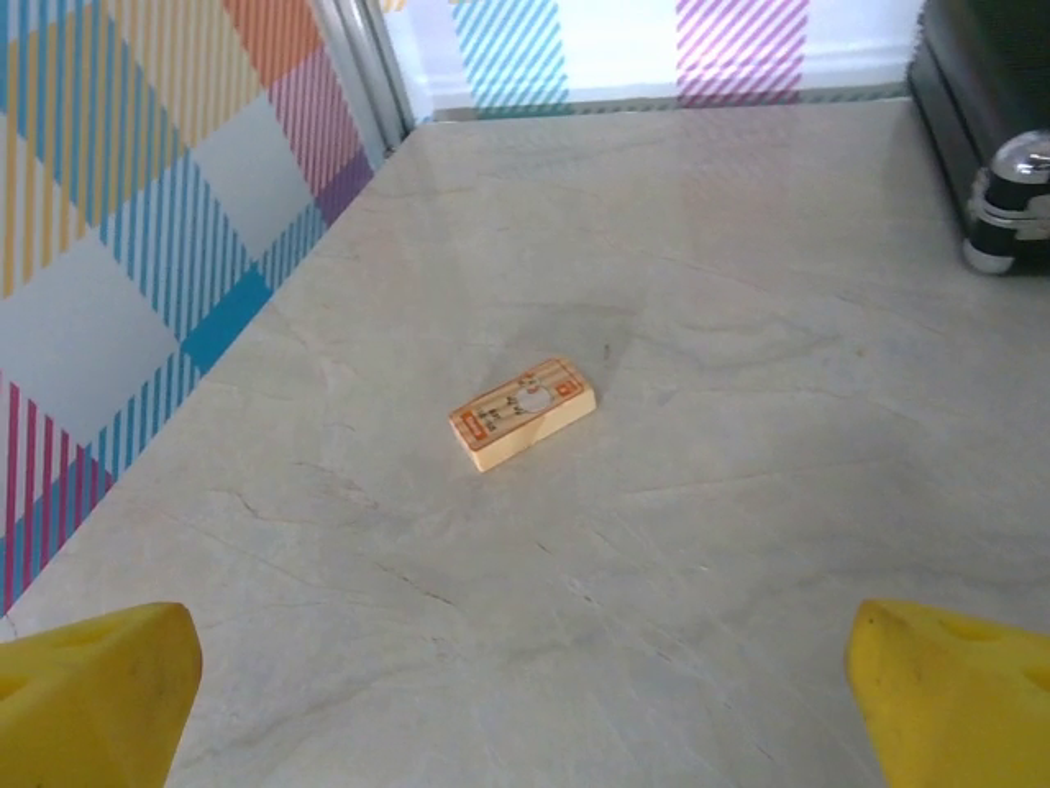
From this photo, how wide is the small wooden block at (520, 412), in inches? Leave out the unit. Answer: 1.2
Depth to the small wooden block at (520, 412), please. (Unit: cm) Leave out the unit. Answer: 27.8
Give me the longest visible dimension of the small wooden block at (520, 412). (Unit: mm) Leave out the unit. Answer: 61
